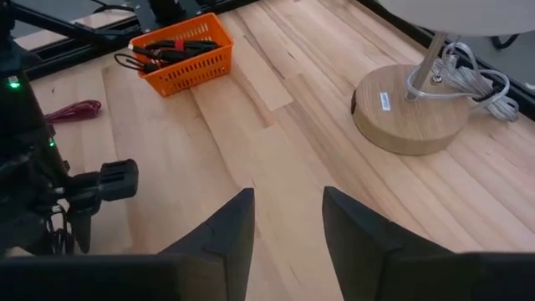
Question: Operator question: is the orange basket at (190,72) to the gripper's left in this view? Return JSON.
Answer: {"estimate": true}

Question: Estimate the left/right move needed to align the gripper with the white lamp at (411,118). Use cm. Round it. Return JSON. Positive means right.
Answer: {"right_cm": 17}

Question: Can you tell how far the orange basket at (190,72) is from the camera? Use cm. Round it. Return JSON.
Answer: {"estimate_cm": 43}

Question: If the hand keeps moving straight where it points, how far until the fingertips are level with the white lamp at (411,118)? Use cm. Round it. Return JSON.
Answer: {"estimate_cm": 23}

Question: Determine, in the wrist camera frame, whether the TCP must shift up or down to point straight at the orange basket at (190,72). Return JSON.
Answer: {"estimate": "up"}

